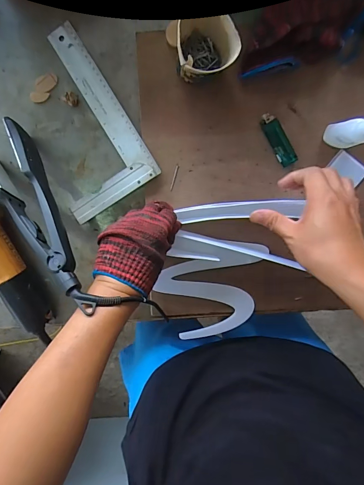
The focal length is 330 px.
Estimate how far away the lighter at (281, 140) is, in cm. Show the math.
Endpoints: (264, 114), (291, 165)
Physical size: about 8.4 cm
Apparent size = sqrt((291 - 264)^2 + (165 - 114)^2) = 58 px
Depth = focal length * physical size / apparent size = 330 * 8.4 / 58 = 47.8 cm
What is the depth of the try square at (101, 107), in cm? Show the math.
Endpoints: (49, 34), (142, 186)
Physical size: about 26.6 cm
Apparent size = sqrt((142 - 49)^2 + (186 - 34)^2) = 178 px
Depth = focal length * physical size / apparent size = 330 * 26.6 / 178 = 49.3 cm
